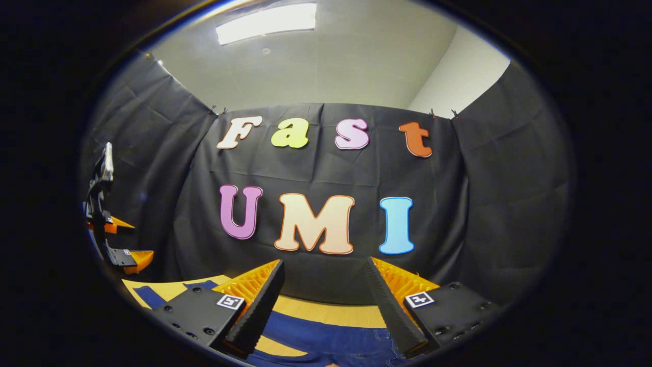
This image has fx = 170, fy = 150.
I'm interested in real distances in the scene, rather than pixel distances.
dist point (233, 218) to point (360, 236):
23.4 in
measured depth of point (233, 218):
26.7 in
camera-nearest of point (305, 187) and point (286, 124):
point (305, 187)
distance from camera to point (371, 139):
30.6 in
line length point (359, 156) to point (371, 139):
5.3 in
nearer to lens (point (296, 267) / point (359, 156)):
point (296, 267)
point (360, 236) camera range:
25.3 in
